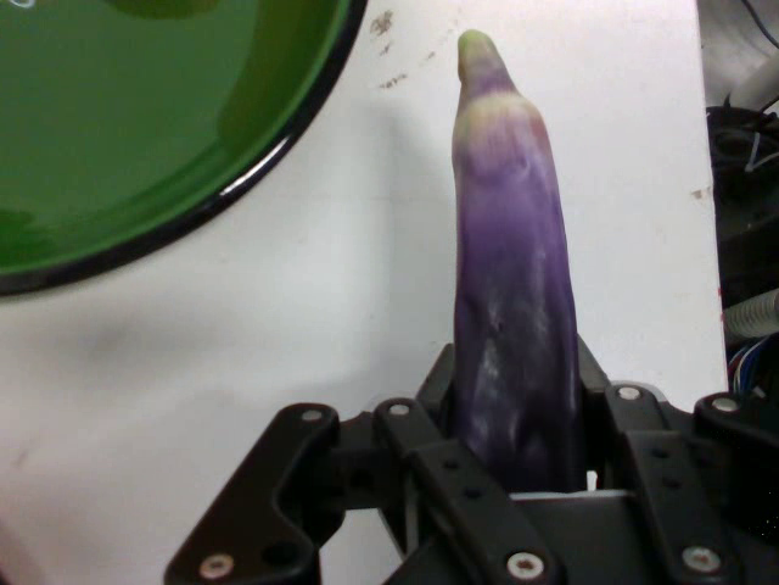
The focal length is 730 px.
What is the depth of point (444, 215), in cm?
22.2
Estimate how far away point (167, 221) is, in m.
0.207
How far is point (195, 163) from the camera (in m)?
0.213
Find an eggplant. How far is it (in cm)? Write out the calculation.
Location: (517, 396)
Edges: (458, 265), (567, 257)
Apparent size = sqrt((567 - 458)^2 + (265 - 257)^2) = 109 px
Real size ≈ 2.4 cm
Depth = focal length * real size / apparent size = 730 * 2.4 / 109 = 16.1 cm
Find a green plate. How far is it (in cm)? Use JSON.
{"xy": [147, 110], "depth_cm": 21.7}
